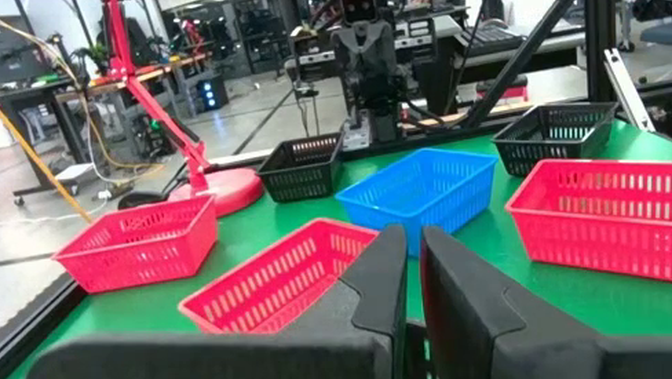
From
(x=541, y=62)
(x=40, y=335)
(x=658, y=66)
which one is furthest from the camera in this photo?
(x=658, y=66)

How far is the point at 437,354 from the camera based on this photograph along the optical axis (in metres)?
0.09

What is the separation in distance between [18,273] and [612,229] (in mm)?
3162

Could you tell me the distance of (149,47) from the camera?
4.41 m

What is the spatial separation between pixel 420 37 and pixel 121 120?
4.39 m

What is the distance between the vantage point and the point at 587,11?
654 millimetres

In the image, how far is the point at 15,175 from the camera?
4715mm

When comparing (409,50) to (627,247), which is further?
(409,50)

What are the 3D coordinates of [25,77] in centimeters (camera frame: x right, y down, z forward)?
(-250.5, -90.7, 374.8)

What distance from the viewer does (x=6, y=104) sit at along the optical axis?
3648mm

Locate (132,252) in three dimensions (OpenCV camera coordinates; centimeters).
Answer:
(-21.1, 6.6, 48.5)

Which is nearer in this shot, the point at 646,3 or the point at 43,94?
the point at 646,3

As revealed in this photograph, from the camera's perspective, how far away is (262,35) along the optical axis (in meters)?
4.91

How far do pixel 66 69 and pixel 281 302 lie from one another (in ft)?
13.77

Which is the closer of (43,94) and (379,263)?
(379,263)

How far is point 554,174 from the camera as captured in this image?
1.405ft

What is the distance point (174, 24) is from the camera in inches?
181.60

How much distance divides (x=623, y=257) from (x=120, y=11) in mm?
729

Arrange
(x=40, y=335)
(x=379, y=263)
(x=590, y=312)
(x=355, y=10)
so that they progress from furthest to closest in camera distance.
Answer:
(x=355, y=10), (x=40, y=335), (x=590, y=312), (x=379, y=263)

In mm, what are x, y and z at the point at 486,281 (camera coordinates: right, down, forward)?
(25, 15, 74)

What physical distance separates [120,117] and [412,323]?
15.272 feet

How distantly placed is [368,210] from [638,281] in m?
0.23

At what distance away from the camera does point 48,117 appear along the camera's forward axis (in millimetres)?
4322
